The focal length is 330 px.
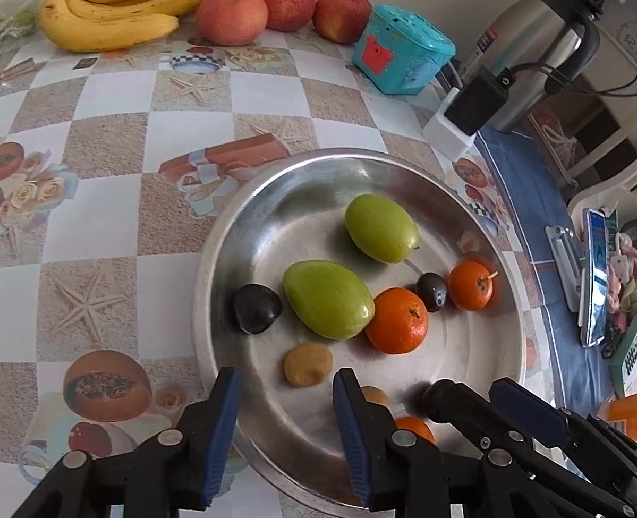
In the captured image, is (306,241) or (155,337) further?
(306,241)

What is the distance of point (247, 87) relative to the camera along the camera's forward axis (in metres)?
0.256

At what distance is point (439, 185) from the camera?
238mm

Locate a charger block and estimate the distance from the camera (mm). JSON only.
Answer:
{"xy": [474, 105], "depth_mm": 269}

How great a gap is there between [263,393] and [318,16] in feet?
1.326

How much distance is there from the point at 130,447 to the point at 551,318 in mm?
391

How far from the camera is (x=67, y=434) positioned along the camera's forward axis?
0.382 feet

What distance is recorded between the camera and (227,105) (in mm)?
240

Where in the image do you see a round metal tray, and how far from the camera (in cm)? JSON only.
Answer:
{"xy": [309, 214], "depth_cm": 21.8}

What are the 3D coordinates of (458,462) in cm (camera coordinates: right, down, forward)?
(4.1, 5.4, 7.2)

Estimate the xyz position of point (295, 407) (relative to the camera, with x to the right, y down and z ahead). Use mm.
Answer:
(-12, 83, 169)

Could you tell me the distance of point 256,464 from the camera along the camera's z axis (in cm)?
12.3

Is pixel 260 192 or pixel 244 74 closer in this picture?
pixel 260 192

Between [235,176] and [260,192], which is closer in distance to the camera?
[260,192]

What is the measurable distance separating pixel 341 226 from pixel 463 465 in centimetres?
17.7

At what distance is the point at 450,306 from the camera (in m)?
0.236

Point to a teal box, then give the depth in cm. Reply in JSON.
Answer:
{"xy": [402, 57], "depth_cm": 27.9}

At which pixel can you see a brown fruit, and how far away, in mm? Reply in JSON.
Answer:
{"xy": [308, 365], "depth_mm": 163}

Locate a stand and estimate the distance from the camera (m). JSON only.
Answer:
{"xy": [561, 263], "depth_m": 0.328}

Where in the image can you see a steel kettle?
(538, 44)

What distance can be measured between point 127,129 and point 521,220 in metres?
0.402

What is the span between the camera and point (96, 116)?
0.642 ft

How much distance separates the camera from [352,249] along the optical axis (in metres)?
0.224
